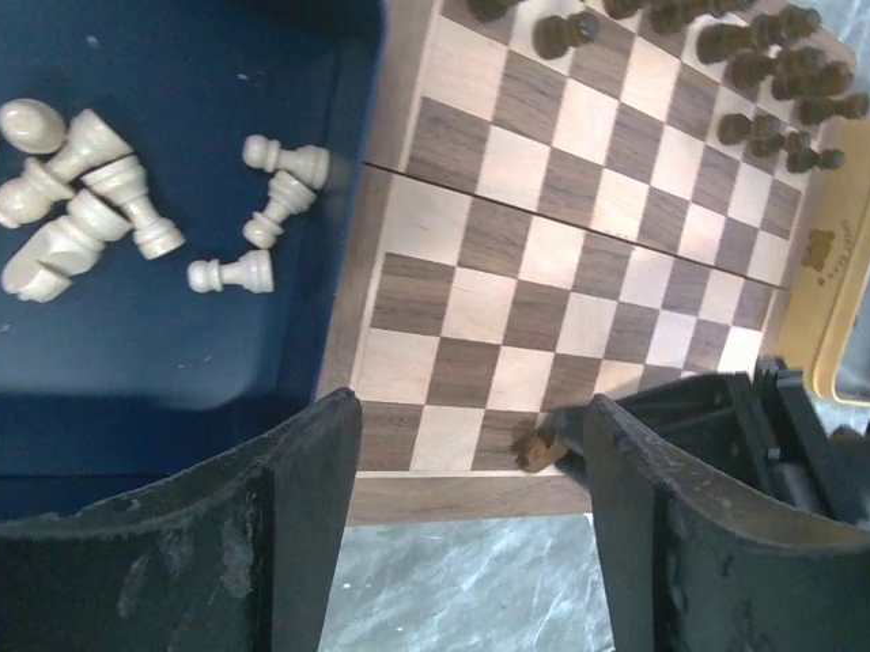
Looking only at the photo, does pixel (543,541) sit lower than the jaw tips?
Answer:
yes
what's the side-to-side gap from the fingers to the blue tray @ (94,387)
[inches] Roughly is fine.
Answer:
left by 5 inches
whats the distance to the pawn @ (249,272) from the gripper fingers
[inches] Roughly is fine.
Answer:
~4 inches
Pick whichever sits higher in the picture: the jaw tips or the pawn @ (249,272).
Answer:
the pawn @ (249,272)
